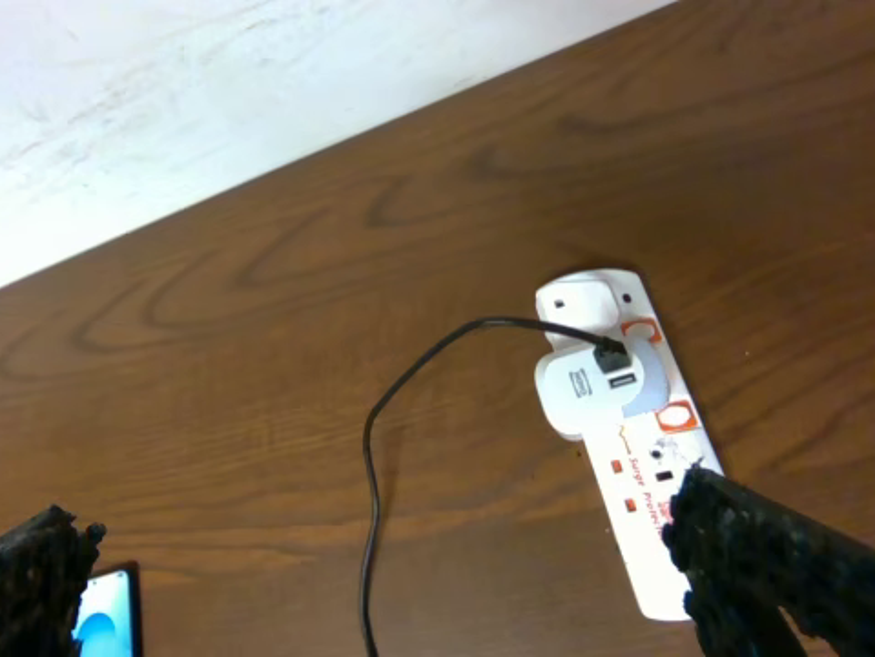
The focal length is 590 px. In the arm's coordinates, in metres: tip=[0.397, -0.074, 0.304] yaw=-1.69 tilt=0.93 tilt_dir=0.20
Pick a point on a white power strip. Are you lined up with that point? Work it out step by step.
White power strip: pixel (624, 409)
Where the gripper would land, going straight down: (553, 585)
Error right in the picture ≈ 0.055 m
Error up in the picture ≈ 0.087 m
Picture right, in the arm's axes = (cos(yaw), sin(yaw)) = (cos(-1.69), sin(-1.69)) = (-0.119, -0.993)
Picture up, in the arm's axes = (-sin(yaw), cos(yaw)) = (0.993, -0.119)
Move = error right × picture right + error up × picture up = 0.055 × (-0.119, -0.993) + 0.087 × (0.993, -0.119) = (0.080, -0.065) m
Target = tip + move = (0.397, -0.074) + (0.080, -0.065) = (0.477, -0.139) m
Length of the move = √(0.080² + (-0.065)²) = 0.103 m
Lined up (within 0.02 m)? 0.103 ≥ 0.02, so no
